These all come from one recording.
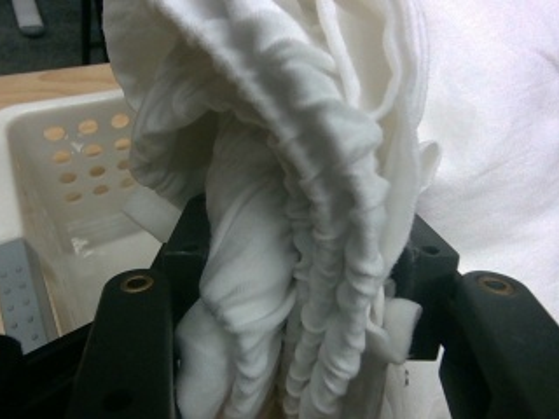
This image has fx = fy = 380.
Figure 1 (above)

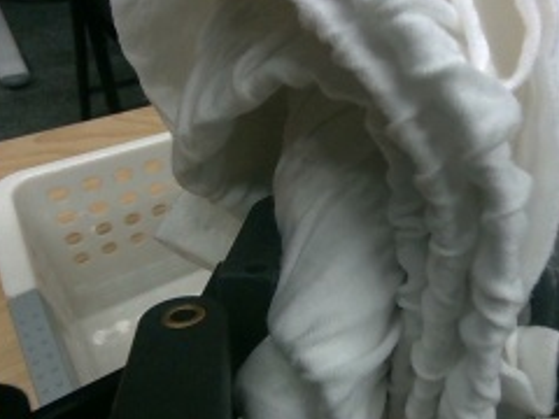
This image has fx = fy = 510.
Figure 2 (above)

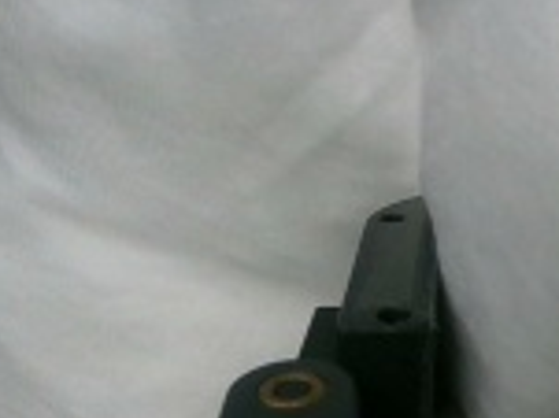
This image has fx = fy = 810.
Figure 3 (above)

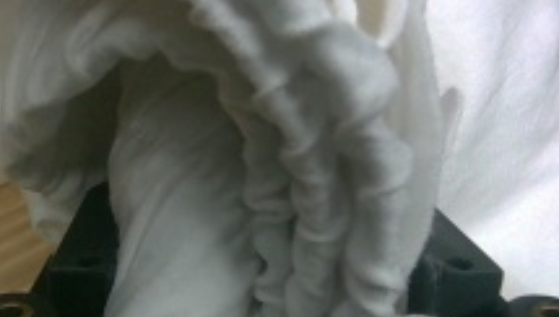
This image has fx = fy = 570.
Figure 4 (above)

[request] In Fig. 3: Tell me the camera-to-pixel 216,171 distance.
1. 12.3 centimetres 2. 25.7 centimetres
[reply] 1. 12.3 centimetres
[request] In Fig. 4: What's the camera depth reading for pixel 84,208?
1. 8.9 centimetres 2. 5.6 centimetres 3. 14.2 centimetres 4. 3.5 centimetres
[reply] 1. 8.9 centimetres
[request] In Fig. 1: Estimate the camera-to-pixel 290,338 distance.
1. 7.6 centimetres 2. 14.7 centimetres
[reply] 1. 7.6 centimetres
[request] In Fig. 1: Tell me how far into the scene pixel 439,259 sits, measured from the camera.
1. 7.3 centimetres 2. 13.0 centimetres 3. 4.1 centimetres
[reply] 1. 7.3 centimetres
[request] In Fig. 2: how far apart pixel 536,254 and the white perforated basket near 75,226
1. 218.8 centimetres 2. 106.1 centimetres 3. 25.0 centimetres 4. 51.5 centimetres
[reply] 3. 25.0 centimetres
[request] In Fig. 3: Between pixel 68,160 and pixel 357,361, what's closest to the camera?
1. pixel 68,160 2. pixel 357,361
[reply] 2. pixel 357,361
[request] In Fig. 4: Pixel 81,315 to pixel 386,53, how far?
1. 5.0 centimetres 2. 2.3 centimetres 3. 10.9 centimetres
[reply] 1. 5.0 centimetres
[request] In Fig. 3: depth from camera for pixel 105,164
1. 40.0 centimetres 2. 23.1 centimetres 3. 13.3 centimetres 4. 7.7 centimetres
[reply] 3. 13.3 centimetres
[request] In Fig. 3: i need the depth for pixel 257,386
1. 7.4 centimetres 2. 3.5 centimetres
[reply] 1. 7.4 centimetres
